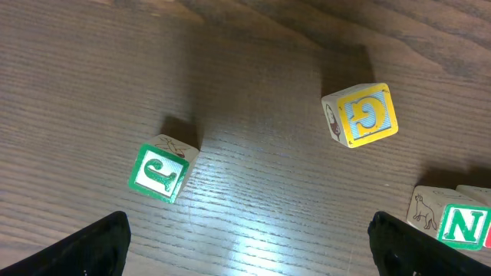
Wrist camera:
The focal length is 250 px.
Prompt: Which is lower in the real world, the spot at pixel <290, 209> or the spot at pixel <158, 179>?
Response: The one that's lower is the spot at pixel <290, 209>.

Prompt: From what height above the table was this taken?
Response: The camera is 17.0 cm above the table.

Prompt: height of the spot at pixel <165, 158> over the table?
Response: Measured up from the table, the spot at pixel <165, 158> is at 3.1 cm.

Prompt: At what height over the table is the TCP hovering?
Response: To bring its tips level with the table, the hand must descend 8.2 cm.

